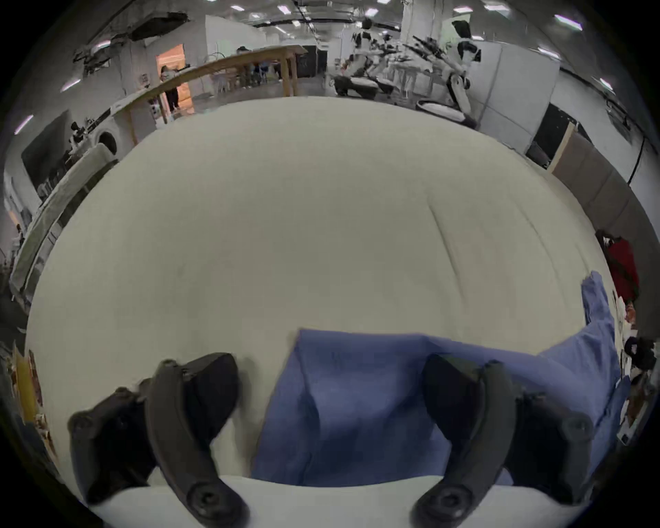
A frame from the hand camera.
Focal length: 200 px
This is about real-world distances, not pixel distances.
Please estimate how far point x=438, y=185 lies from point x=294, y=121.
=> 313 millimeters or so.
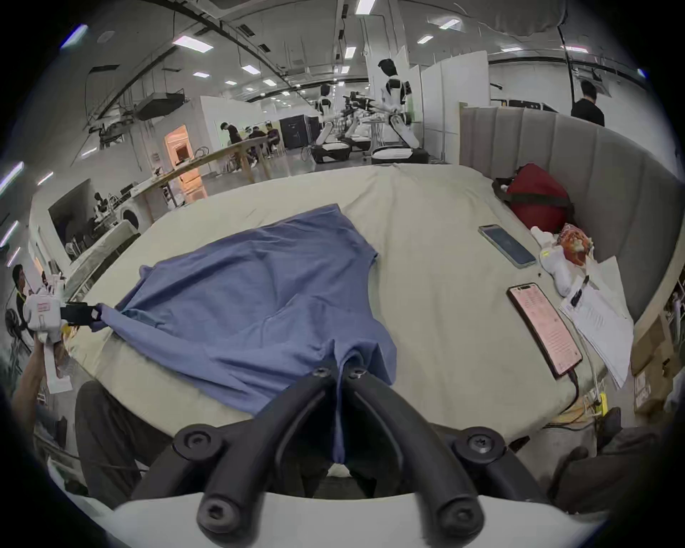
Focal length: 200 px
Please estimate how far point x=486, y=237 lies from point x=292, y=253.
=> 410 millimeters or so.
